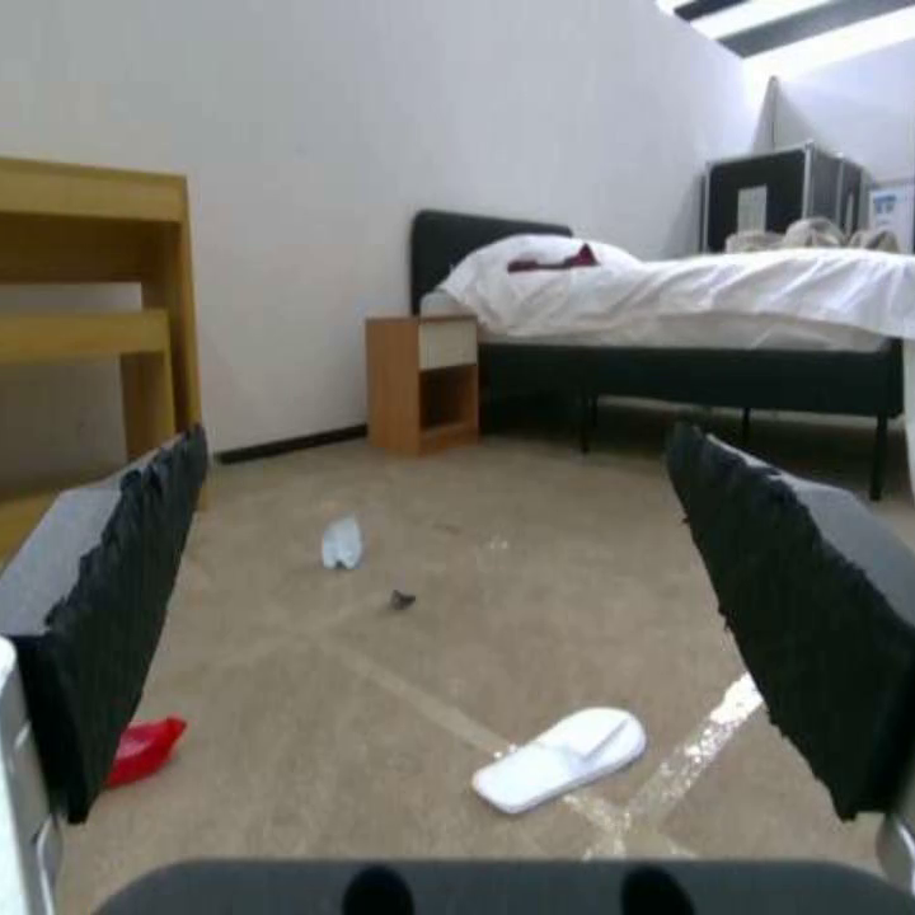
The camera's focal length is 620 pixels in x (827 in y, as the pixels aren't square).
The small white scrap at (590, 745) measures 84 mm across.
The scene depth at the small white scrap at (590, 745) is 832 mm.
